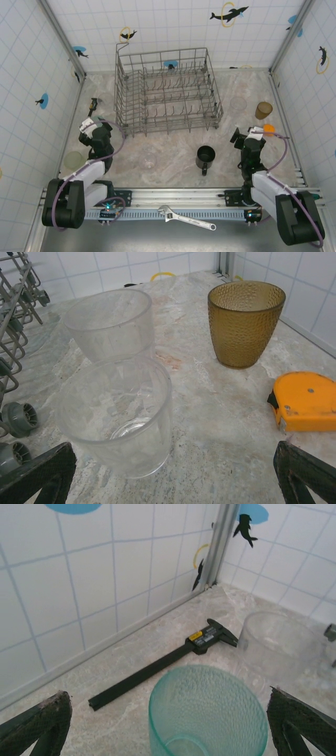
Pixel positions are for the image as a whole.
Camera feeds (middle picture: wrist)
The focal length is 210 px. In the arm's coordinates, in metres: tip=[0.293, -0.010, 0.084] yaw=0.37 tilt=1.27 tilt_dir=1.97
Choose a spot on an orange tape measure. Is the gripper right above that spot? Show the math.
Orange tape measure: pixel (307, 402)
Going straight down, the gripper lands at: (186, 503)
Gap right in the picture ≈ 0.108 m
Gap up in the picture ≈ 0.069 m
Picture right, in the arm's axes = (cos(yaw), sin(yaw)) = (cos(0.37), sin(0.37)) = (0.932, 0.362)
Picture up, in the arm's axes = (-sin(yaw), cos(yaw)) = (-0.362, 0.932)
Move = gap right * picture right + gap up * picture up = 0.108 * (0.932, 0.362) + 0.069 * (-0.362, 0.932) = (0.076, 0.103) m
Goal = tip + move = (0.293, -0.010) + (0.076, 0.103) = (0.369, 0.093) m
Length of the move = sqrt(0.076^2 + 0.103^2) = 0.128 m
Lined up (within 0.02 m)? 0.128 >= 0.02, so no
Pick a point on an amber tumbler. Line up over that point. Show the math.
Amber tumbler: pixel (245, 323)
Going straight down, the gripper lands at: (186, 503)
Gap right in the picture ≈ 0.065 m
Gap up in the picture ≈ 0.125 m
Picture right, in the arm's axes = (cos(yaw), sin(yaw)) = (cos(0.37), sin(0.37)) = (0.932, 0.362)
Picture up, in the arm's axes = (-sin(yaw), cos(yaw)) = (-0.362, 0.932)
Move = gap right * picture right + gap up * picture up = 0.065 * (0.932, 0.362) + 0.125 * (-0.362, 0.932) = (0.015, 0.140) m
Goal = tip + move = (0.293, -0.010) + (0.015, 0.140) = (0.308, 0.130) m
Length of the move = sqrt(0.015^2 + 0.140^2) = 0.141 m
Lined up to begin with (within 0.02 m)? 0.141 >= 0.02, so no
